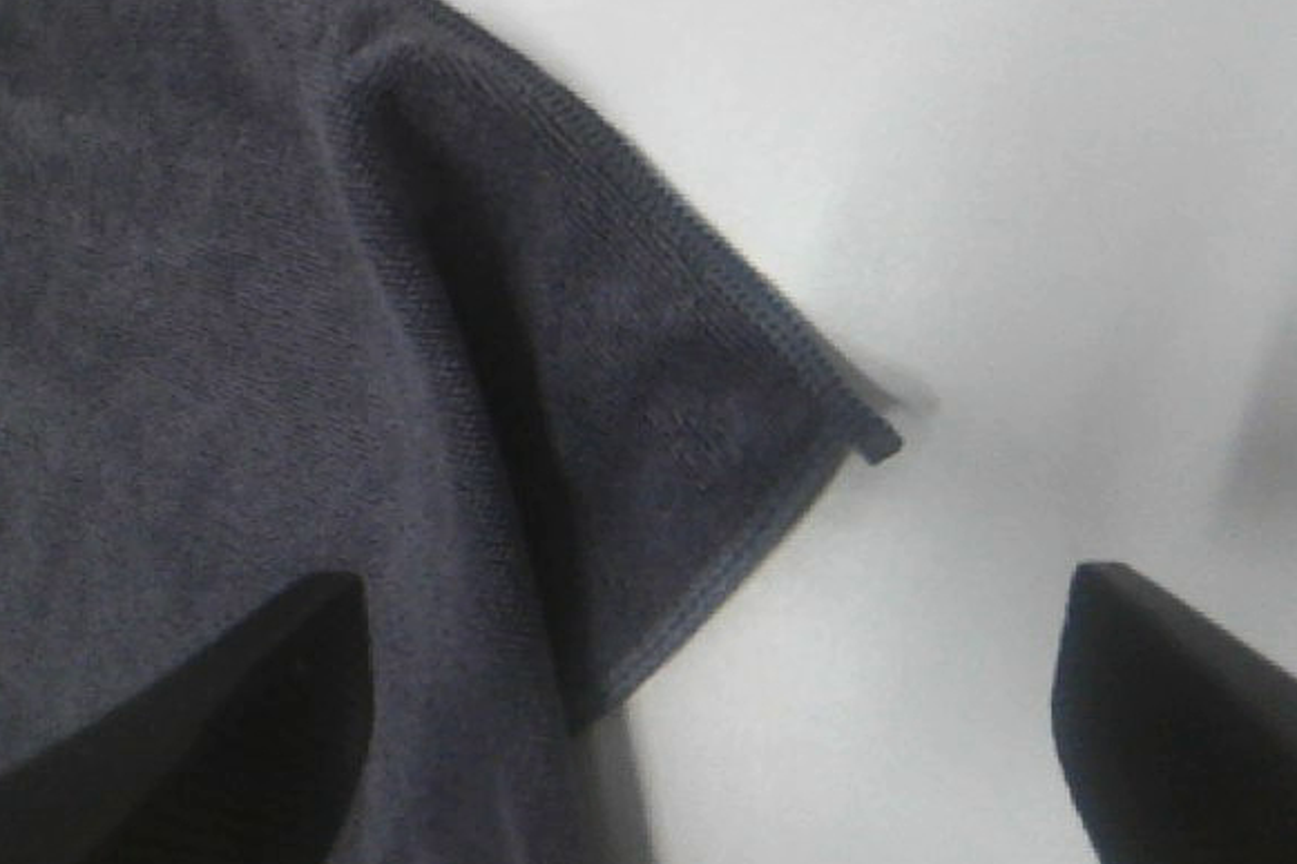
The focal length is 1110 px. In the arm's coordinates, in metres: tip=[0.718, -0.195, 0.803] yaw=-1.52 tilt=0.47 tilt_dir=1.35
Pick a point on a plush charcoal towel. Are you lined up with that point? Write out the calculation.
Plush charcoal towel: at (347, 306)
Spot straight below the gripper: (884, 461)
Error right in the image ≈ -0.107 m
Error up in the image ≈ 0.016 m
Image right, in the arm's axes = (cos(yaw), sin(yaw)) = (cos(-1.52), sin(-1.52)) = (0.051, -0.999)
Image up, in the arm's axes = (-sin(yaw), cos(yaw)) = (0.999, 0.051)
Move = error right * image right + error up * image up = -0.107 * (0.051, -0.999) + 0.016 * (0.999, 0.051) = (0.011, 0.108) m
Target = tip + move = (0.718, -0.195) + (0.011, 0.108) = (0.729, -0.087) m
Distance to move = sqrt(0.011^2 + 0.108^2) = 0.109 m
Lined up (within 0.02 m)? 0.109 >= 0.02, so no
